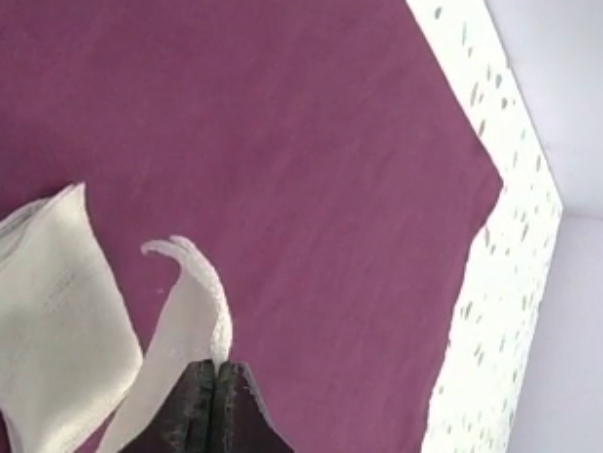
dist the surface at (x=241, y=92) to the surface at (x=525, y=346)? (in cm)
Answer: 71.7 centimetres
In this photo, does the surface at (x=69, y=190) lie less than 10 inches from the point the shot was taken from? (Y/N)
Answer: Y
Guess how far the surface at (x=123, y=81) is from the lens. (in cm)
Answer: 19.6 centimetres
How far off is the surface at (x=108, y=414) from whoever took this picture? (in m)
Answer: 0.207 metres
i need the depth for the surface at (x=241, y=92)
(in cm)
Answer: 24.6 centimetres
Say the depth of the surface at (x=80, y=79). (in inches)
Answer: 7.2 inches
